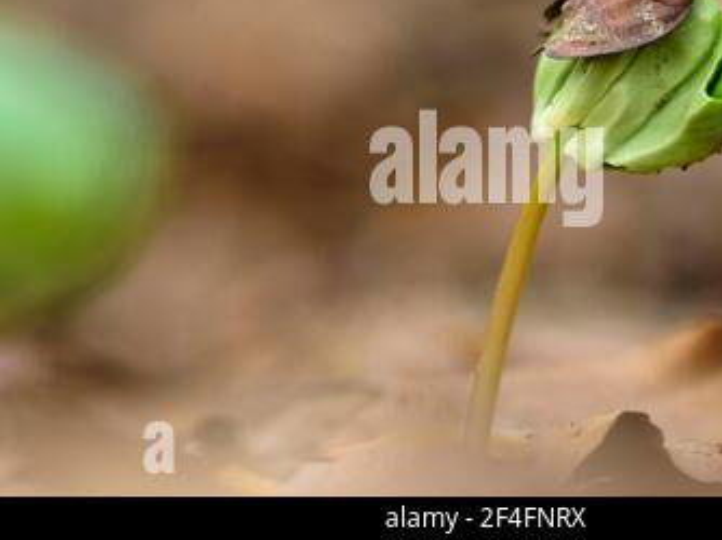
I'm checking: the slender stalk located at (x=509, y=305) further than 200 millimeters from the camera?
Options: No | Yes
No

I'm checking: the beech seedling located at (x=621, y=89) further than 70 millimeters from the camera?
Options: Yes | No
Yes

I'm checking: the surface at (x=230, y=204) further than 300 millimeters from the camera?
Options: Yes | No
No

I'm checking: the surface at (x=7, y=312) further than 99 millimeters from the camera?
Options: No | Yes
Yes

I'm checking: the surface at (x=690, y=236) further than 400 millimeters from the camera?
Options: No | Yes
No

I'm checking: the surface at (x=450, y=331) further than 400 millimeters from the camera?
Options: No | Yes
No

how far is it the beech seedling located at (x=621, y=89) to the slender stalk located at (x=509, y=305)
22 millimeters

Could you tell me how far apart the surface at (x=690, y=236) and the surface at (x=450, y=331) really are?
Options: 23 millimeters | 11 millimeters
23 millimeters

